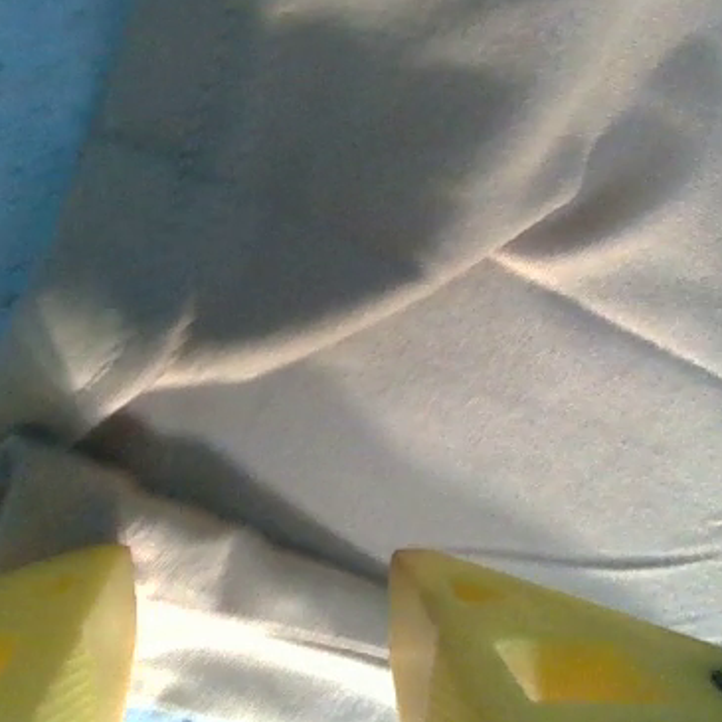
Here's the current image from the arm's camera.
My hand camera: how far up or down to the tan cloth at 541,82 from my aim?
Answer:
Estimate: 5.4 centimetres up.
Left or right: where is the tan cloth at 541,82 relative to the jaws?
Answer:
Should be right.
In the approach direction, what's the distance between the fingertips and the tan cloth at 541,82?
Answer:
I'd say 3.3 centimetres.
